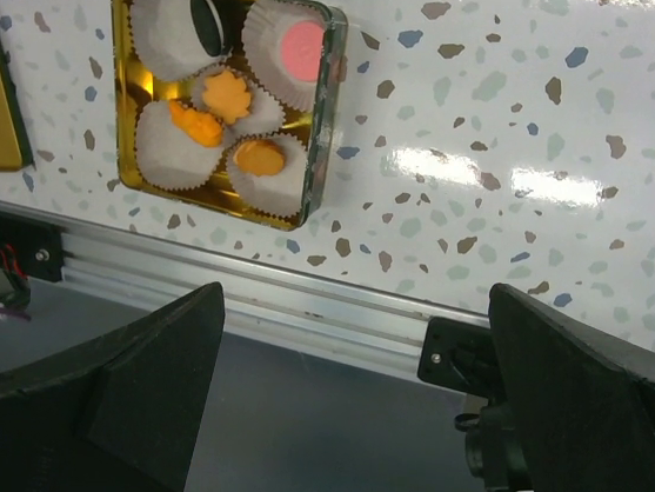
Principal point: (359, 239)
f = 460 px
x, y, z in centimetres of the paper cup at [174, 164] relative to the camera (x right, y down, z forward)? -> (-17.2, -6.9, 42.8)
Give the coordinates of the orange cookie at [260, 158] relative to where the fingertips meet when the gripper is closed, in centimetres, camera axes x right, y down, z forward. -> (-8.1, -8.5, 23.6)
